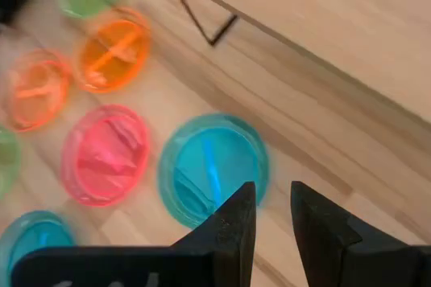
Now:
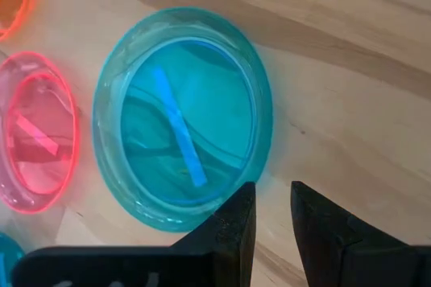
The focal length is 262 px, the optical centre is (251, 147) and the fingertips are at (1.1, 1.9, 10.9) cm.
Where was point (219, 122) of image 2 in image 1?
[237, 177]
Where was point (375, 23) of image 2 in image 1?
[318, 148]
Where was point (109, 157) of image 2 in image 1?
[166, 185]
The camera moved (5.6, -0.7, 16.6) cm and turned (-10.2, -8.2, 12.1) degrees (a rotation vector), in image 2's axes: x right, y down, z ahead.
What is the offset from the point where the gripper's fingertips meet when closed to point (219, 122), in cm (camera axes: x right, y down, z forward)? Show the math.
In image 1: (237, 177)
Lens distortion: small
Corrected for the turn = (237, 177) rotated by (10.2, 8.2, -12.1) degrees = (276, 129)
Disparity in x = 276 − 219 = 57 px
Pixels from centre = 276 − 251 = 25 px
Depth = (focal length × move right − pixels from centre × move ahead) ÷ disparity = (262 × 5.6 − 25 × 16.6) ÷ 57 = (1467.2 − 415) ÷ 57 = 1052.2 ÷ 57 = 18.5 cm
Right of the camera = (x − centre x) × depth ÷ focal length = (219 − 251) × 18.5 ÷ 262 = -2.3 cm
Down from the camera = (y − centre y) × depth ÷ focal length = (122 − 147) × 18.5 ÷ 262 = -1.8 cm
From the fingertips = (right, down, depth) − fingertips = (-2.3, -1.8, 18.5) − (1.1, 1.9, 10.9) = (-3.4, -3.7, 7.6) cm
Between the fingers? no
